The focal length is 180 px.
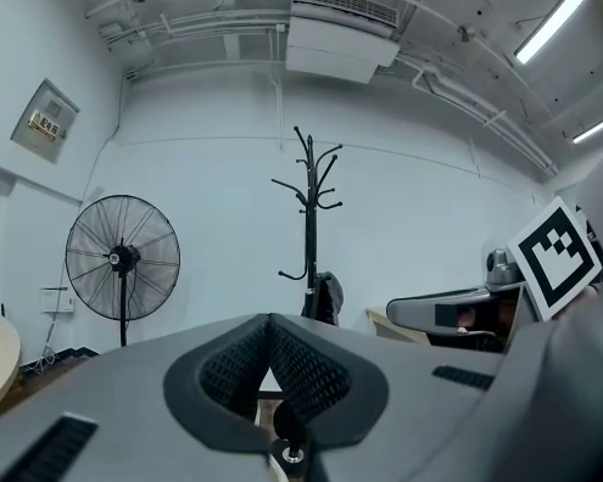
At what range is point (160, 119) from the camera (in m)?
1.35

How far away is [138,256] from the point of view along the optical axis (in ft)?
3.19

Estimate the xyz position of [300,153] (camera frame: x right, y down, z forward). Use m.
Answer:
(0.005, -0.807, 1.609)

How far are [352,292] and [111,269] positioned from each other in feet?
5.95

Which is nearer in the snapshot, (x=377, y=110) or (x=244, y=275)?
(x=244, y=275)

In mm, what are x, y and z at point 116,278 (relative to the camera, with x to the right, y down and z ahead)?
(-1203, 288, 859)

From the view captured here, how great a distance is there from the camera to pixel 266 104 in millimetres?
1591

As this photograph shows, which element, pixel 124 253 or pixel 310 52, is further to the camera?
pixel 310 52

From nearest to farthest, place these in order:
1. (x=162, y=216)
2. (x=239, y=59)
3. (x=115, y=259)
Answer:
(x=115, y=259) → (x=162, y=216) → (x=239, y=59)

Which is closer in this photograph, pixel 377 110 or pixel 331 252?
pixel 331 252

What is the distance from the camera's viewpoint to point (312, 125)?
5.466ft

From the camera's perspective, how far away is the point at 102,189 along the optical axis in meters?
1.15

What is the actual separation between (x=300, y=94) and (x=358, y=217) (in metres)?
1.48

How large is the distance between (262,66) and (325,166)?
149.1cm

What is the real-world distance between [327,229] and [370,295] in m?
0.69

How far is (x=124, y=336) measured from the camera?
0.88 m

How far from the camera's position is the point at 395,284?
164.3cm

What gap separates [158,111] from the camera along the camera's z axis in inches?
53.18

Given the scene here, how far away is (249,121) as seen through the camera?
1.54 meters

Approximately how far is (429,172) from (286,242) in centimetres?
185.6

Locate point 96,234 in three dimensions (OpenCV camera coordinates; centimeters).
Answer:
(-123.4, -0.5, 72.1)

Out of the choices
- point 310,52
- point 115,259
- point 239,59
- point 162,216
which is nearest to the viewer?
point 115,259

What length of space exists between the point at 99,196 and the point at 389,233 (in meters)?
2.87
